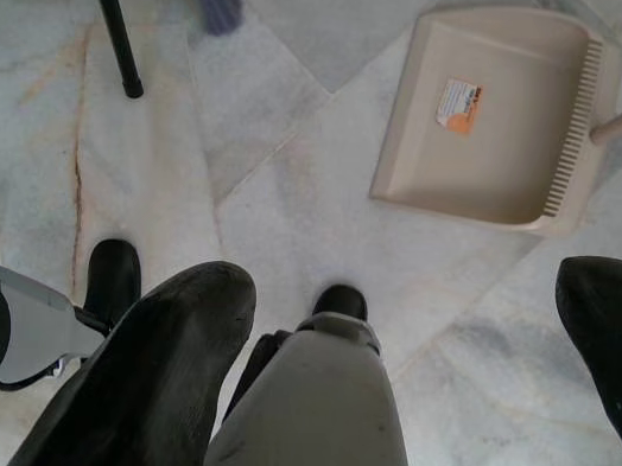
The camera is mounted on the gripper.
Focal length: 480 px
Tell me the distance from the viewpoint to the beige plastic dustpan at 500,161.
0.601 m
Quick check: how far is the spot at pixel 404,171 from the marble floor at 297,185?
0.143 m
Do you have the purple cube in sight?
no
